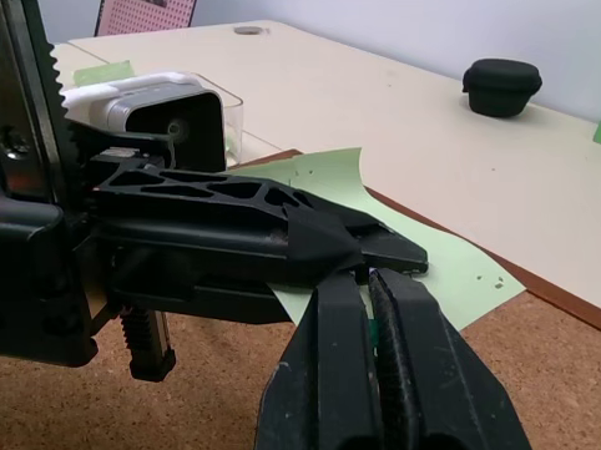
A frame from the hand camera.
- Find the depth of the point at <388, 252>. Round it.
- Looks like 11 cm.
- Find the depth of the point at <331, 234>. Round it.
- Looks like 10 cm.
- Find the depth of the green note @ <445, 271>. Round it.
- Looks like 11 cm.
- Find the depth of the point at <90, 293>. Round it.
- Looks like 10 cm.
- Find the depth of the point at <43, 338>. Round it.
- Looks like 10 cm.
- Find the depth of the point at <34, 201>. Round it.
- Looks like 10 cm.
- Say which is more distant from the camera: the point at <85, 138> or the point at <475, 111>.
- The point at <475, 111> is further away.
